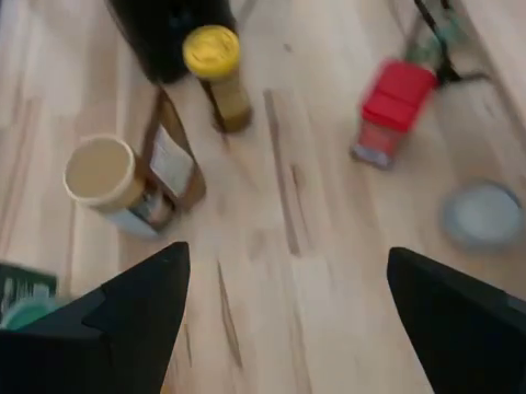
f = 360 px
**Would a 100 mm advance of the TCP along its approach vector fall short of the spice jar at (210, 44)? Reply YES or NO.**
YES

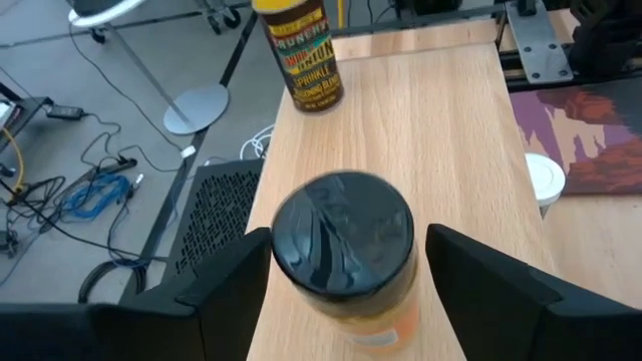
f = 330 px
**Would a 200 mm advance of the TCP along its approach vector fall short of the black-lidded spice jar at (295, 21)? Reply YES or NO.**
NO

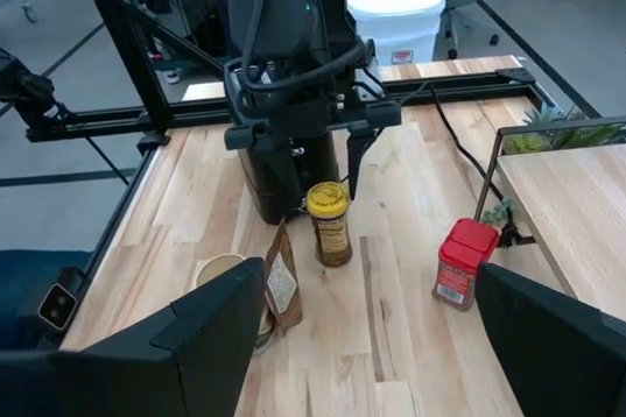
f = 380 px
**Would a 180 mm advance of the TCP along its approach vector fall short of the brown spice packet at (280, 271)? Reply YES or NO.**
YES

